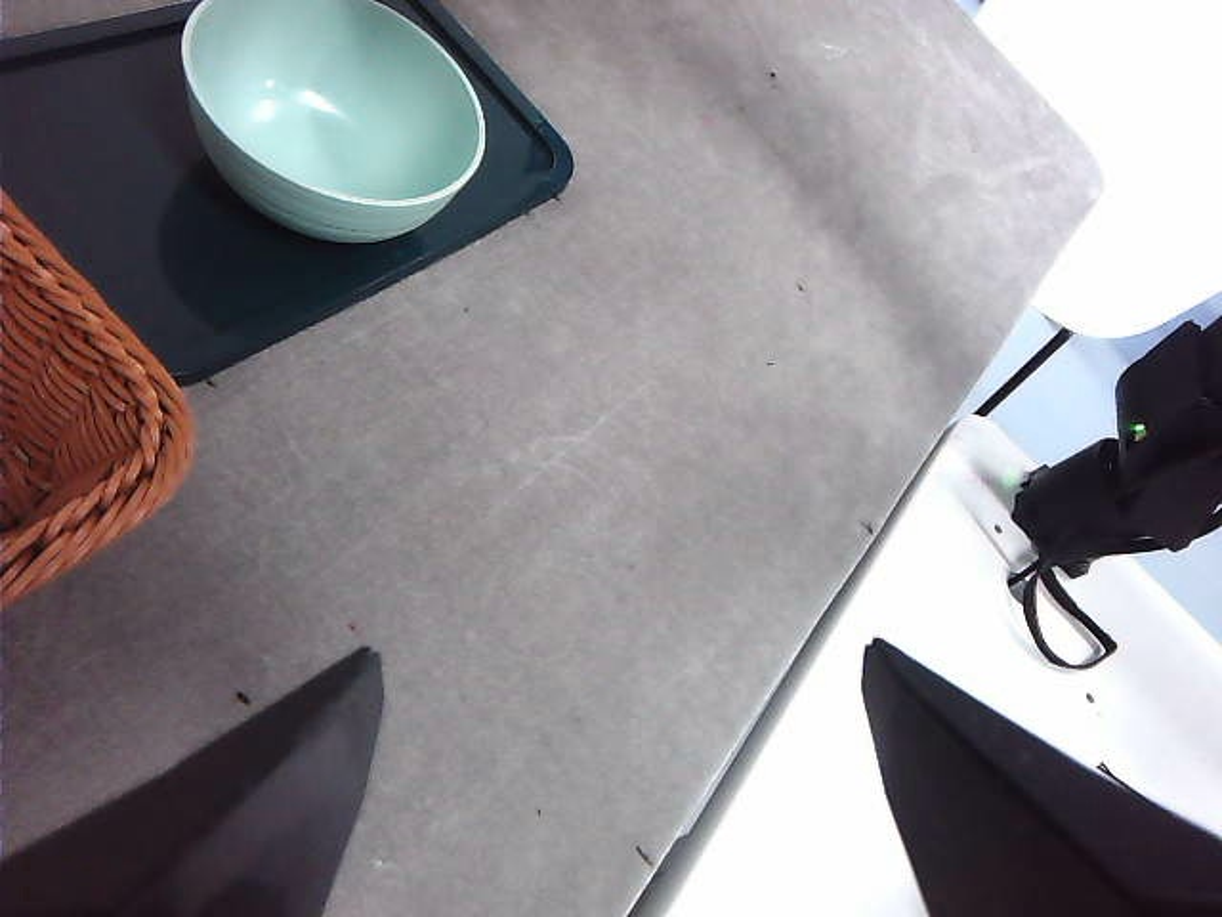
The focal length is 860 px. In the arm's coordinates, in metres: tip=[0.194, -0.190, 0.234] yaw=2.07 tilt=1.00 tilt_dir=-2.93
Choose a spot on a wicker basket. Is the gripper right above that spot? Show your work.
Wicker basket: pixel (96, 419)
Going straight down, the gripper lands at: (367, 880)
Gap right in the image ≈ -0.110 m
Gap up in the image ≈ 0.116 m
Image right, in the arm's axes = (cos(yaw), sin(yaw)) = (cos(2.07), sin(2.07)) = (-0.479, 0.878)
Image up, in the arm's axes = (-sin(yaw), cos(yaw)) = (-0.878, -0.479)
Move = gap right * image right + gap up * image up = -0.110 * (-0.479, 0.878) + 0.116 * (-0.878, -0.479) = (-0.049, -0.152) m
New position = tip + move = (0.194, -0.190) + (-0.049, -0.152) = (0.145, -0.342) m
Distance to move = sqrt((-0.049)^2 + (-0.152)^2) = 0.160 m
Lined up (within 0.02 m)? 0.160 >= 0.02, so no
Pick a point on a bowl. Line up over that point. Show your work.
Bowl: pixel (337, 115)
Going straight down, the gripper lands at: (367, 880)
Gap right in the image ≈ -0.070 m
Gap up in the image ≈ 0.323 m
Image right, in the arm's axes = (cos(yaw), sin(yaw)) = (cos(2.07), sin(2.07)) = (-0.479, 0.878)
Image up, in the arm's axes = (-sin(yaw), cos(yaw)) = (-0.878, -0.479)
Move = gap right * image right + gap up * image up = -0.070 * (-0.479, 0.878) + 0.323 * (-0.878, -0.479) = (-0.250, -0.216) m
New position = tip + move = (0.194, -0.190) + (-0.250, -0.216) = (-0.056, -0.406) m
Distance to move = sqrt((-0.250)^2 + (-0.216)^2) = 0.330 m
Lined up before the move (within 0.02 m)? 0.330 >= 0.02, so no
